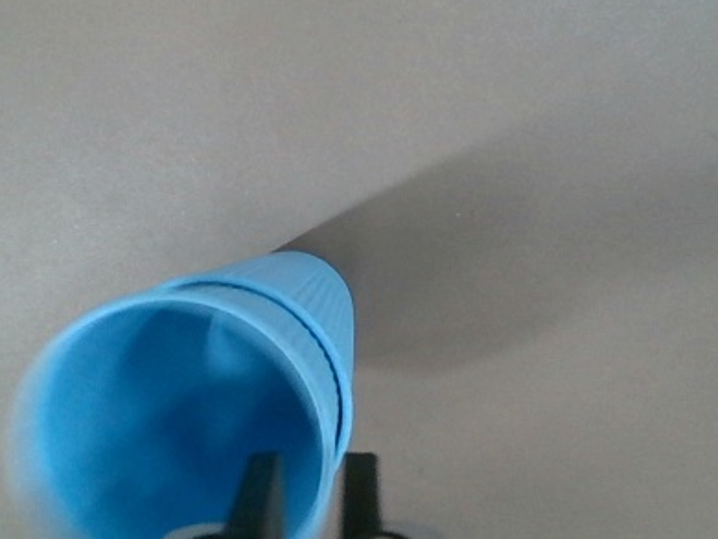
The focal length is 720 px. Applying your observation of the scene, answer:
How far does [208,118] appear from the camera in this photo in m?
0.304

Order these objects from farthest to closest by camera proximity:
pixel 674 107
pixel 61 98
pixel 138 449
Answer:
pixel 61 98 → pixel 674 107 → pixel 138 449

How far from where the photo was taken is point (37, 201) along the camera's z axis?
32.7 centimetres

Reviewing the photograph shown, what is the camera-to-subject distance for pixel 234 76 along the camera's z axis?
0.297 meters

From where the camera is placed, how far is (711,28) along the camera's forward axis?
10.34 inches

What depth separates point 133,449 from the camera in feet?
0.688

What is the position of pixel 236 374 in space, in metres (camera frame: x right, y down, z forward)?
(-0.046, 0.039, 0.270)

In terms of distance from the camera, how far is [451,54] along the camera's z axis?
11.04 inches

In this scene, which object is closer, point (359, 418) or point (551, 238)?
point (551, 238)

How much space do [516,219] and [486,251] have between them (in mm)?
18

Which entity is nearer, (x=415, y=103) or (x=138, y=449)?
(x=138, y=449)

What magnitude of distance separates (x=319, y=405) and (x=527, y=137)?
0.164 meters

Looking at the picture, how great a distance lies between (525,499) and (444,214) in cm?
13.6

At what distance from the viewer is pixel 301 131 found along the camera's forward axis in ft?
0.981

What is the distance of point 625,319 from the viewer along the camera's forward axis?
0.973ft

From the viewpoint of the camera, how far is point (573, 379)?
1.008ft

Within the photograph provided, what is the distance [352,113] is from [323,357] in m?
0.132

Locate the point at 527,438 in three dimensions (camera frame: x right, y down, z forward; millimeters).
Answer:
(74, 74, 318)

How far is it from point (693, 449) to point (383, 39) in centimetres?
21.7

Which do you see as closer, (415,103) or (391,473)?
(415,103)

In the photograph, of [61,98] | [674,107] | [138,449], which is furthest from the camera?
[61,98]

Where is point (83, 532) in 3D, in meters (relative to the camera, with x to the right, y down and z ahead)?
(-0.067, 0.064, 0.177)

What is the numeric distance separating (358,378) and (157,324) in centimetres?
11.2
